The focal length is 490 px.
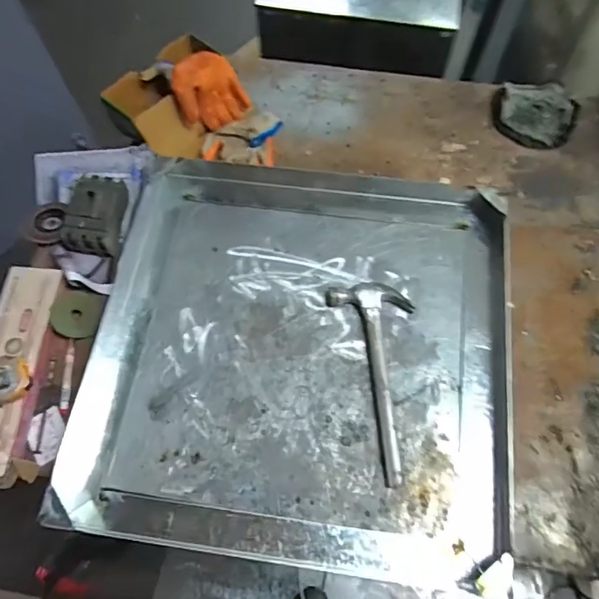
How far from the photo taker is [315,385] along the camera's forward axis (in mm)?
750

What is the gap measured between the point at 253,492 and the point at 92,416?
10.84 inches

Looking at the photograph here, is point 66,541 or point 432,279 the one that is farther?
point 66,541

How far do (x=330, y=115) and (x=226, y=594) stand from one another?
1171 mm

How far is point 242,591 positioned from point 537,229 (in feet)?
3.575

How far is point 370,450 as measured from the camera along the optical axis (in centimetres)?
70.5

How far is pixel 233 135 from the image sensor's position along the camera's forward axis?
0.974 m

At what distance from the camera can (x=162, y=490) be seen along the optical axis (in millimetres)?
691

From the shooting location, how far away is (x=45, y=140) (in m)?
2.260

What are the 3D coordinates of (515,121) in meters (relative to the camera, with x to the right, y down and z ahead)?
(0.432, -0.356, 0.983)

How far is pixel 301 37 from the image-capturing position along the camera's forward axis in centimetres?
136.7

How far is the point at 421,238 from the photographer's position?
0.830m

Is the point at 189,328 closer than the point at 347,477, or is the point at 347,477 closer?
the point at 347,477

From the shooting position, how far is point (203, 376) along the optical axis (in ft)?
2.481

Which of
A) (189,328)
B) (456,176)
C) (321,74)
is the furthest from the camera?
(321,74)

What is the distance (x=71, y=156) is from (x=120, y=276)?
0.997 feet

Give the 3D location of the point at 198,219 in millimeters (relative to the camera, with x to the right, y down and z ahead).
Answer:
(-178, -142, 867)

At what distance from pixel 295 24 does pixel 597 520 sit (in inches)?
51.74

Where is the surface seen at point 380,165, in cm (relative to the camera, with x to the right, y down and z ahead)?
(15.9, -26.3, 96.3)

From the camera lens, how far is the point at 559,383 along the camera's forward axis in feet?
2.398

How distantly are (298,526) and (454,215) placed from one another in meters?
0.563

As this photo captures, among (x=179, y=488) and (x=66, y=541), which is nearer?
(x=179, y=488)

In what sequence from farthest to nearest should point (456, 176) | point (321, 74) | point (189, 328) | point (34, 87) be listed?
1. point (34, 87)
2. point (321, 74)
3. point (456, 176)
4. point (189, 328)
